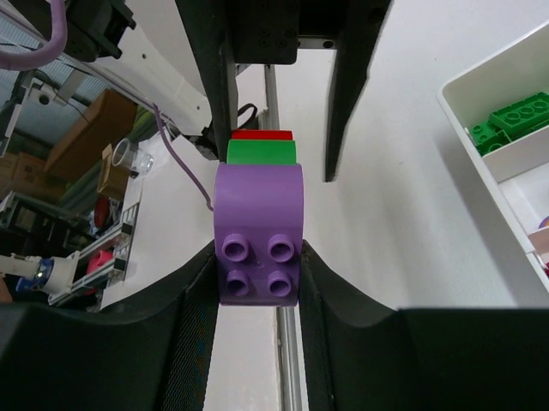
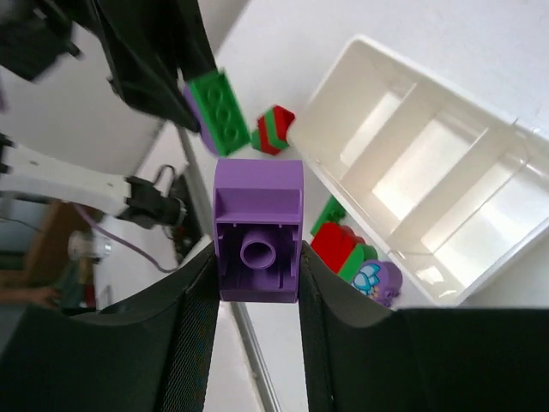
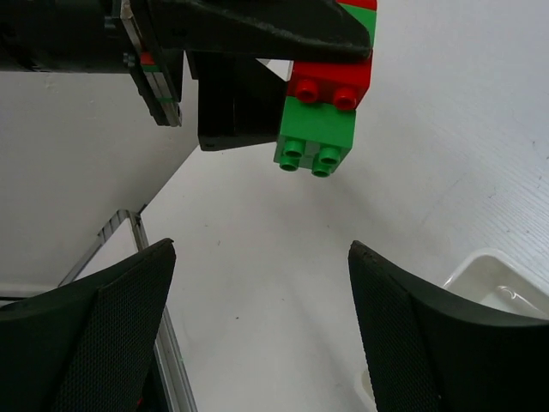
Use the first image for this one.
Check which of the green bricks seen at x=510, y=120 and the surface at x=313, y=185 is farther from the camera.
the surface at x=313, y=185
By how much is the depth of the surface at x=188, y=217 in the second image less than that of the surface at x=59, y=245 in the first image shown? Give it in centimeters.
127.9 cm
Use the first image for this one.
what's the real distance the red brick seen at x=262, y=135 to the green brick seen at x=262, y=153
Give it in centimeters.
approximately 2.1 cm
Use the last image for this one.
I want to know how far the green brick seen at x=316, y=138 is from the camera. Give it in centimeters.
approximately 14.0 cm
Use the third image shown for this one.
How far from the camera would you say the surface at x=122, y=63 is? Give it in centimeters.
approximately 16.2 cm
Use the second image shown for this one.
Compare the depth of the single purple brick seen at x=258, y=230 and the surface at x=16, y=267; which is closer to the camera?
the single purple brick seen at x=258, y=230
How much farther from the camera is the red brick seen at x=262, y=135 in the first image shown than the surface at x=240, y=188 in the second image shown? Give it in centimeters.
5.5 cm
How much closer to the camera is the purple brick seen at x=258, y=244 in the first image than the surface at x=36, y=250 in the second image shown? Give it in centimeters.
375.5 cm
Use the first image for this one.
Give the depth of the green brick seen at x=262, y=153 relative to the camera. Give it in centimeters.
approximately 15.2 cm
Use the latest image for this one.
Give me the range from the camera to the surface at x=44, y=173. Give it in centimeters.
approximately 58.1 cm
